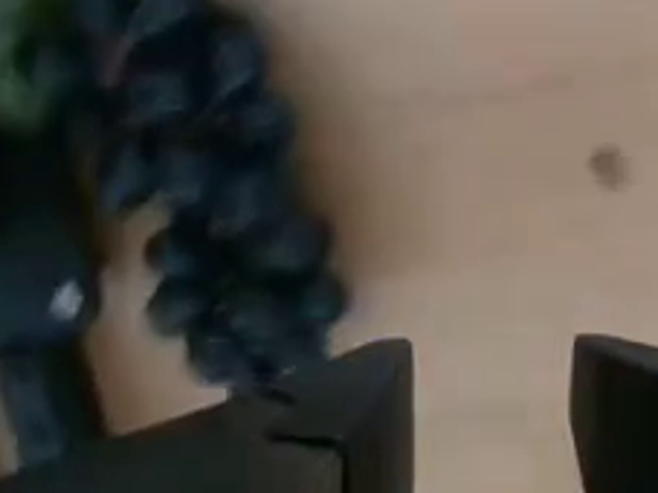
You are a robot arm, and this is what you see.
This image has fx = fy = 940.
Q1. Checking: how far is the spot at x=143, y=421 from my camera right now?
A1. 12.1 inches

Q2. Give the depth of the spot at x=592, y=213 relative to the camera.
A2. 10.1 inches

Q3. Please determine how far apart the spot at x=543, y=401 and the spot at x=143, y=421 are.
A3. 5.0 inches

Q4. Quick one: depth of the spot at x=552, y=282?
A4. 10.4 inches

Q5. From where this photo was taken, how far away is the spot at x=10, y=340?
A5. 11.2 inches

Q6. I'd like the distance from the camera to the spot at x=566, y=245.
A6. 10.3 inches

